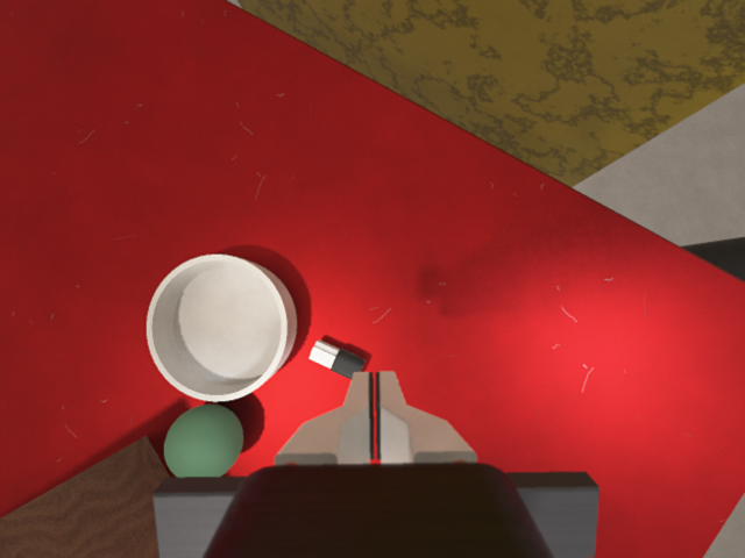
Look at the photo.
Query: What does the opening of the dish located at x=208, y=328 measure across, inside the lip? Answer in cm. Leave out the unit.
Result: 7.9
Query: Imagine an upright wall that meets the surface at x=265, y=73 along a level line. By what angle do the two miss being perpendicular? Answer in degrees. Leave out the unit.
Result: 0
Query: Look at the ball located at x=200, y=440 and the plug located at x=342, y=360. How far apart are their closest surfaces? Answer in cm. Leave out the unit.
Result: 5.6
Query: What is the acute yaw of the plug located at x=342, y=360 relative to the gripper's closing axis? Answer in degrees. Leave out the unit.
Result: 25
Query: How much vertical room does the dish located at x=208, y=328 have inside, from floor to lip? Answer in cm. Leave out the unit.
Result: 1.9
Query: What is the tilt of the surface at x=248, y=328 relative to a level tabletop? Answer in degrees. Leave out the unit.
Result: 0
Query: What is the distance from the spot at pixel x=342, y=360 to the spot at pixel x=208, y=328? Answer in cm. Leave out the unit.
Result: 9.0
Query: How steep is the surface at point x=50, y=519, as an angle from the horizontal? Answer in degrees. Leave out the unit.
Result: 90
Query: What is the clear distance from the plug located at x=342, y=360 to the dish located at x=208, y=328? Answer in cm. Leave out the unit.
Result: 1.3
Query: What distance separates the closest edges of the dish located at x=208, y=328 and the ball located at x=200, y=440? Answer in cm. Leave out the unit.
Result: 0.5
